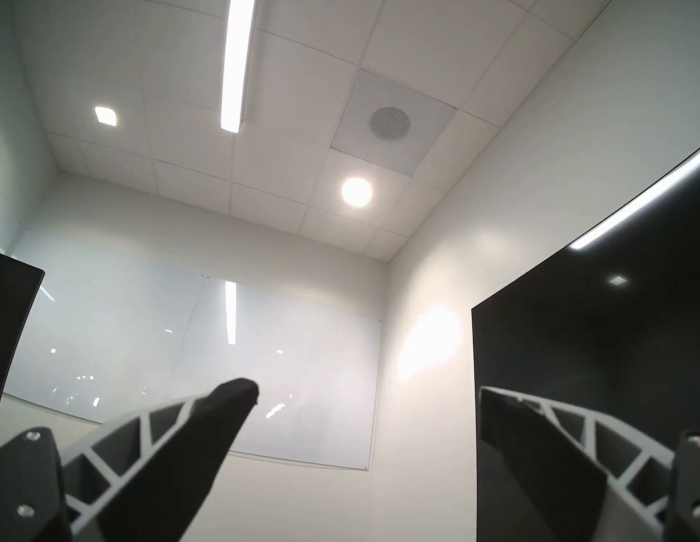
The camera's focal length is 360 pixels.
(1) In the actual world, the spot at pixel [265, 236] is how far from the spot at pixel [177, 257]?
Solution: That's roughly 0.74 m.
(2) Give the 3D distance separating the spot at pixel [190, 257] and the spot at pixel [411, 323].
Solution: Straight line: 1.81 m.
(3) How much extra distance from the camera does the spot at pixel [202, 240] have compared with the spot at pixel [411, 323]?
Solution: Something like 0.44 m.
